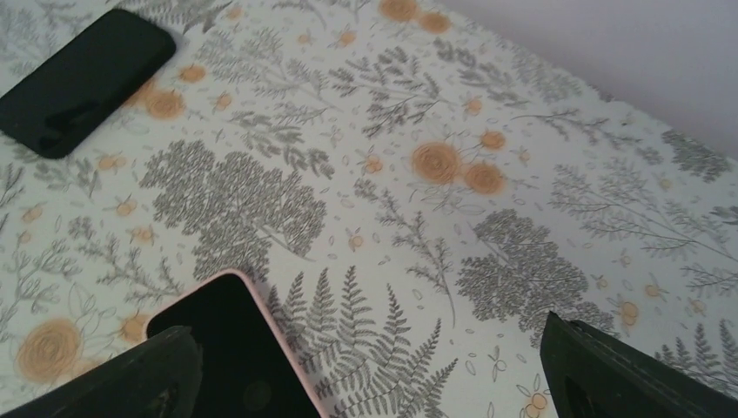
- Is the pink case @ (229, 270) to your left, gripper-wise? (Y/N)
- Y
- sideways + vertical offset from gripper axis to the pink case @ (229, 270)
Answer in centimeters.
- 10cm left; 8cm down
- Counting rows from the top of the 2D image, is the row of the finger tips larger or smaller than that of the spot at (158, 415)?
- smaller
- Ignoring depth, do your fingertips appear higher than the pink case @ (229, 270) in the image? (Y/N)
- N
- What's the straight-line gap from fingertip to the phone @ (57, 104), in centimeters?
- 36cm
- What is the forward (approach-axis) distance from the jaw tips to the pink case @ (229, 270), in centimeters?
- 14cm
